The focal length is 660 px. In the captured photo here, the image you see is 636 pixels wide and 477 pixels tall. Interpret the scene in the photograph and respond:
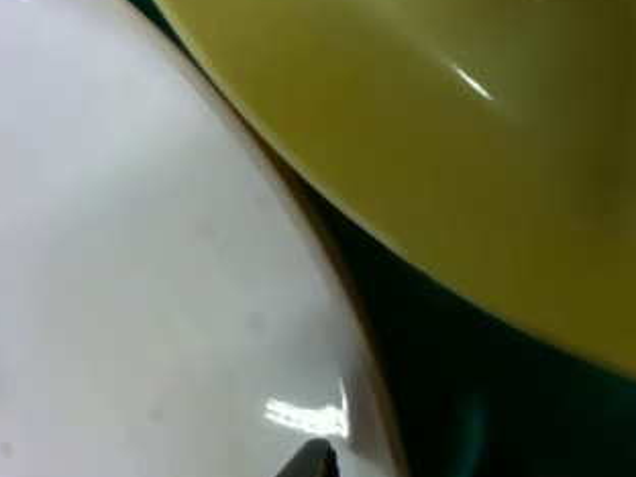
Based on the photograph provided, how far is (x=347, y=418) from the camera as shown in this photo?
0.327 feet

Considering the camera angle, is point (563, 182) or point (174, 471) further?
point (174, 471)

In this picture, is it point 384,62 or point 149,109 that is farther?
point 149,109

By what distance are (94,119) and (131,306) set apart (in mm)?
30

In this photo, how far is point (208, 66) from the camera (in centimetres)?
7.6

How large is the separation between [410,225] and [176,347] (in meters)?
0.05

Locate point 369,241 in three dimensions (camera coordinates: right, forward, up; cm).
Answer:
(0.8, 9.5, 0.0)

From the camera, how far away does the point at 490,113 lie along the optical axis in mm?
78

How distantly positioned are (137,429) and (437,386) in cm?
5.4

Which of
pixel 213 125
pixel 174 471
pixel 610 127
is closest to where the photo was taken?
pixel 610 127

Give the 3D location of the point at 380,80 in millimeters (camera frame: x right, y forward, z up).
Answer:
(8, 79, 19)

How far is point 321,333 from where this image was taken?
98mm

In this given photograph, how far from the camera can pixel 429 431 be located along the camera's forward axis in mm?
102

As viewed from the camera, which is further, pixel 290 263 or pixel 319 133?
pixel 290 263

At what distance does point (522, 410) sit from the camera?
9.5 cm

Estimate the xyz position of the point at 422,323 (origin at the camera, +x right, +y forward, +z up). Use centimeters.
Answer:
(1.6, 9.8, -1.3)

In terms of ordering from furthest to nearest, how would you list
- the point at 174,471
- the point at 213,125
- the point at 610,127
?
the point at 174,471 > the point at 213,125 > the point at 610,127

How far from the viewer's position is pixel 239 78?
75mm

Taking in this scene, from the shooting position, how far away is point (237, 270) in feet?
0.33

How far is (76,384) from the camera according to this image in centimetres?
12.2

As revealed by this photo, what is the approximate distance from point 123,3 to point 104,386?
0.06 meters

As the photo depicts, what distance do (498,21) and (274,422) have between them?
6.9 centimetres

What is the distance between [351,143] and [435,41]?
1.7 cm
